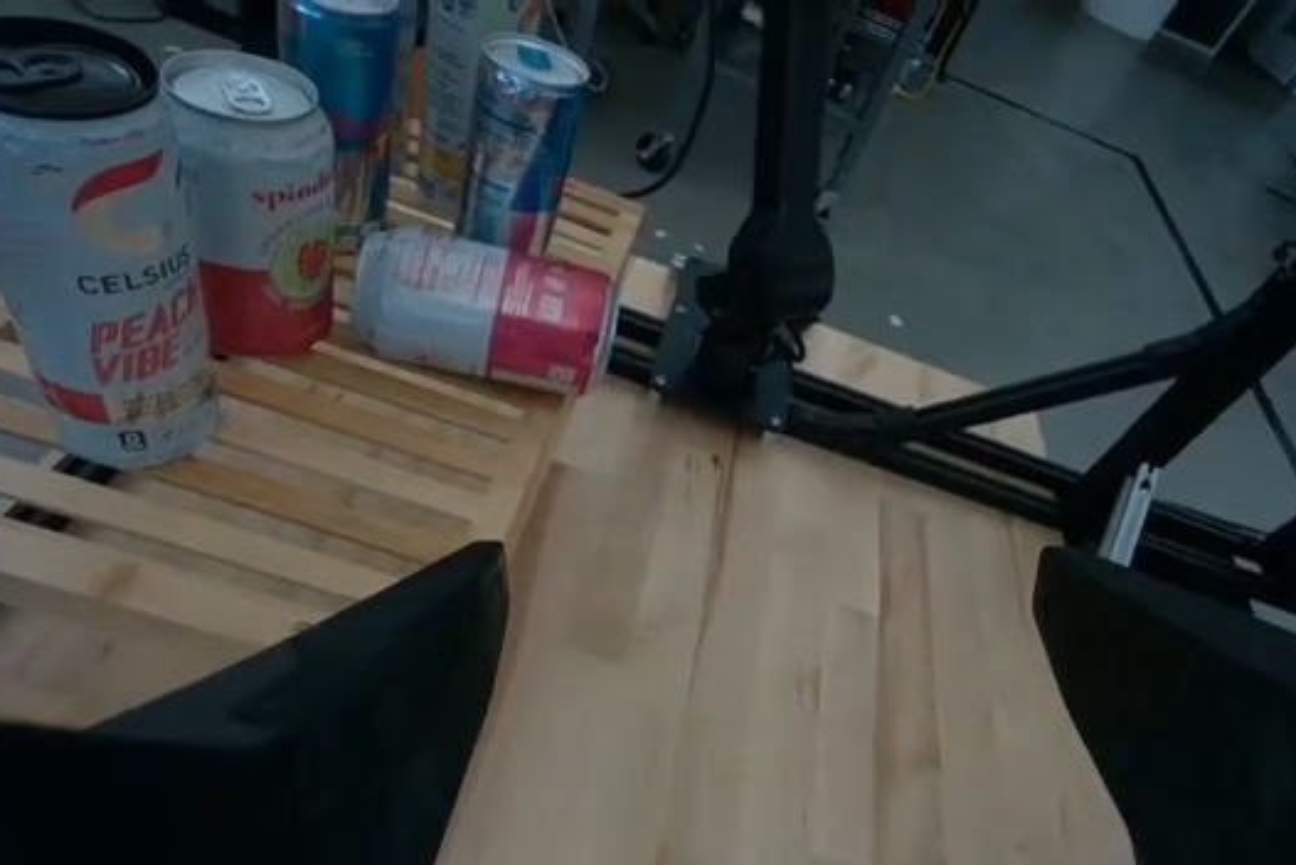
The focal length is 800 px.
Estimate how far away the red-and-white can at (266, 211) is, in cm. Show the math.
Actual size ≈ 12.7 cm
Opposite edges: (238, 53), (292, 351)
Size in the image = √((292 − 238)² + (351 − 53)²) = 303 px
Distance from the camera = focal length × actual size / size in the image = 800 × 12.7 / 303 = 33.5 cm
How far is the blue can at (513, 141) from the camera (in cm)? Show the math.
Actual size ≈ 4.9 cm
Opposite edges: (470, 133), (569, 153)
Size in the image = √((569 − 470)² + (153 − 133)²) = 101 px
Distance from the camera = focal length × actual size / size in the image = 800 × 4.9 / 101 = 38.8 cm
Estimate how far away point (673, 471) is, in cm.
65.3
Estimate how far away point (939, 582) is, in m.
0.67
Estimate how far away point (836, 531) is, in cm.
67.0
